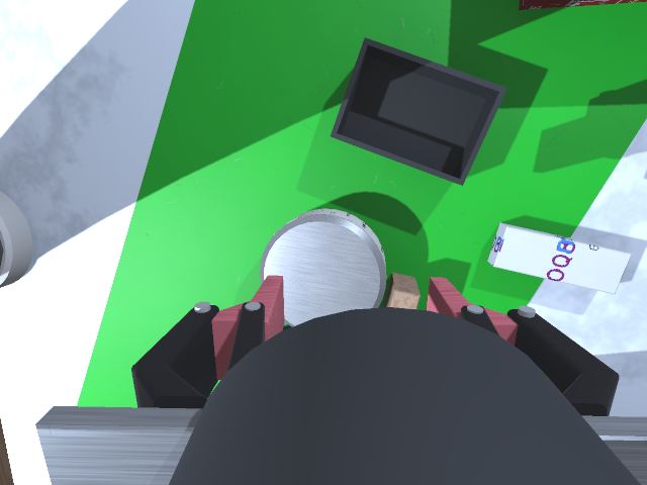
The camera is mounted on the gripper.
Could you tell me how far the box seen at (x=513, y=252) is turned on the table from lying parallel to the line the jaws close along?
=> 11 deg.
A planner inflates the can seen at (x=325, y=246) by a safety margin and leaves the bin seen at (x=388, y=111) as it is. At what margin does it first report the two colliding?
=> 4.4 centimetres.
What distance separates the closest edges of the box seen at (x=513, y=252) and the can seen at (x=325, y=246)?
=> 7.0 centimetres.
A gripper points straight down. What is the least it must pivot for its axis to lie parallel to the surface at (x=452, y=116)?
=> 90 deg.
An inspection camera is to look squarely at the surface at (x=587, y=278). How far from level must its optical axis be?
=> 90 deg.
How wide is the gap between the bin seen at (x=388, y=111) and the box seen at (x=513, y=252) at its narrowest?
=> 4.2 centimetres.
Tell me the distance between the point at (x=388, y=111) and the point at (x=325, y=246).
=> 9.8 centimetres.
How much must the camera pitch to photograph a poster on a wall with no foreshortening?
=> 75 deg.
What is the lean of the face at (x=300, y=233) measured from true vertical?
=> 90 deg.
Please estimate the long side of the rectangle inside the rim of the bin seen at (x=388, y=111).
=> 7.9 centimetres.
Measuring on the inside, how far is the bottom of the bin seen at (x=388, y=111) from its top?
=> 2.7 centimetres.
